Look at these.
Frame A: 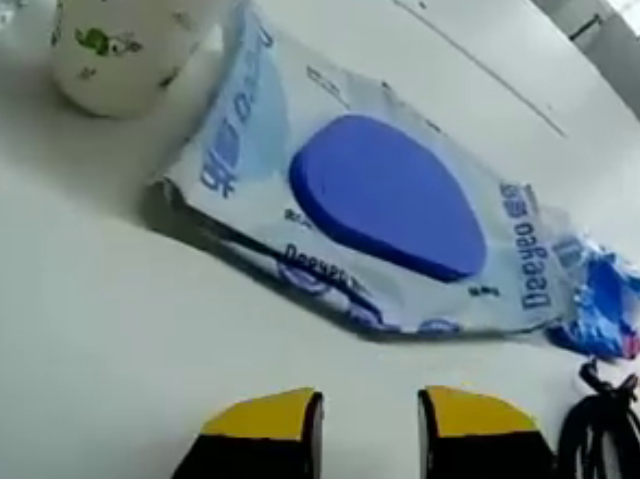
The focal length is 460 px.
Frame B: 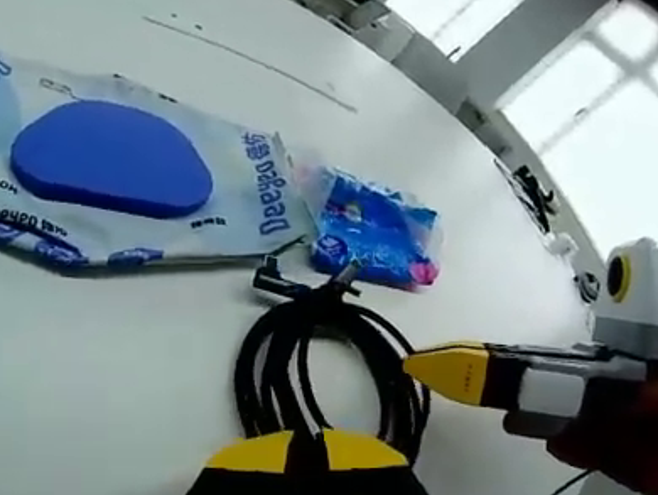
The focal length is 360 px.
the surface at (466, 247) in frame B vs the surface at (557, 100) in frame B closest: surface at (466, 247) in frame B
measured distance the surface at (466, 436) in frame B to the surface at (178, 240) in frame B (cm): 23.1
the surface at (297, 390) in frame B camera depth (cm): 15.7
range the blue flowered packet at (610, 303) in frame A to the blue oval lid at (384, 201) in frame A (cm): 22.3
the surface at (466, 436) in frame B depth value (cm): 22.1
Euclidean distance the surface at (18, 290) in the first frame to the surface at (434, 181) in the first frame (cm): 18.9
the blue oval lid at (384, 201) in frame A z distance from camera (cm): 19.7
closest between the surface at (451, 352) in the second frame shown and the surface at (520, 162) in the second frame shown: surface at (451, 352) in the second frame shown
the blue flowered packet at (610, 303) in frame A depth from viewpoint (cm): 29.4
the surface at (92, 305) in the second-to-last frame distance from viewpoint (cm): 12.2
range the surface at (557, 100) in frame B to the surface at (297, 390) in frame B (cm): 292.7
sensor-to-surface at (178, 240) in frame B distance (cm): 15.5
